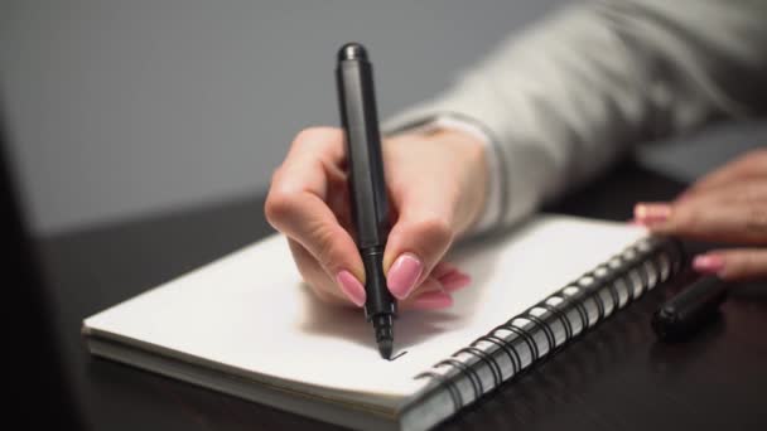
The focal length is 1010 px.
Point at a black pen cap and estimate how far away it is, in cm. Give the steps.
Location: (689, 309)
Edge pixels: (656, 334), (724, 282)
Apparent span = √((724 − 656)² + (334 − 282)²) = 86 px
True span ≈ 3.4 cm
Distance from the camera = focal length × true span ÷ apparent span = 1010 × 3.4 ÷ 86 = 39.9 cm
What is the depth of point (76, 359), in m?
0.420
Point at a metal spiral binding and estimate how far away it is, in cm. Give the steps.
Location: (567, 303)
Edge pixels: (435, 388), (680, 245)
Apparent span = √((680 − 435)² + (388 − 245)²) = 284 px
True span ≈ 11.5 cm
Distance from the camera = focal length × true span ÷ apparent span = 1010 × 11.5 ÷ 284 = 40.9 cm
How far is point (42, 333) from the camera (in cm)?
45.2
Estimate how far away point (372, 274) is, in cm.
38.3
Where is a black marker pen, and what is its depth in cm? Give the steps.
Location: (366, 184)
Edge pixels: (351, 43), (386, 358)
Apparent span = √((386 − 351)² + (358 − 43)²) = 317 px
True span ≈ 12.8 cm
Distance from the camera = focal length × true span ÷ apparent span = 1010 × 12.8 ÷ 317 = 40.8 cm
